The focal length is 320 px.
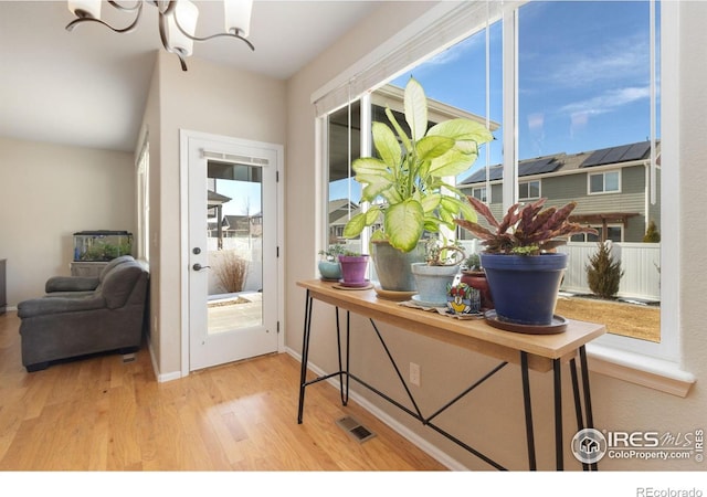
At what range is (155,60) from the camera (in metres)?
2.70

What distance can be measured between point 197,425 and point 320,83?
2.63m

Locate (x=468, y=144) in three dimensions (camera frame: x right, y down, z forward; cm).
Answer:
(46, -41, 127)

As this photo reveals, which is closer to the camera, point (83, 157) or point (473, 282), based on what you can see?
point (473, 282)

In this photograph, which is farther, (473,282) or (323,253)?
(323,253)

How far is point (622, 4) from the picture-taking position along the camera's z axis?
113 centimetres

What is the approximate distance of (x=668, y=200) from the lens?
1008 mm

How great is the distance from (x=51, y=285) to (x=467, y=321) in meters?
5.18

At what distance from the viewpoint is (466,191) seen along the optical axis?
5.44 ft

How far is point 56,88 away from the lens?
3.22 meters

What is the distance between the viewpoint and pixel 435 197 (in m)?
1.35

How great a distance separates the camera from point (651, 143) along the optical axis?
1074mm

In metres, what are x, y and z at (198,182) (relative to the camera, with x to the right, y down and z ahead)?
(-1.31, -0.56, 2.70)

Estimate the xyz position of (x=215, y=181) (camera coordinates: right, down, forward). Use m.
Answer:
(-1.21, -0.59, 2.80)

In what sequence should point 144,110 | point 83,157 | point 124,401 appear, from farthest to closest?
point 83,157 → point 144,110 → point 124,401

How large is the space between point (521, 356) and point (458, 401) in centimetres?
79

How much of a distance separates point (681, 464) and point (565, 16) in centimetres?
161

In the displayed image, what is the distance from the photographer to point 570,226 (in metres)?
0.91

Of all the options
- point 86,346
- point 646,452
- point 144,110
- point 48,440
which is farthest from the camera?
point 144,110

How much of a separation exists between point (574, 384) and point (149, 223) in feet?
12.4

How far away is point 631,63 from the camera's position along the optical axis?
1.12 metres

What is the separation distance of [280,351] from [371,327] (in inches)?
56.2

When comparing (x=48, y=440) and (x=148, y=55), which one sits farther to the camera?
(x=148, y=55)
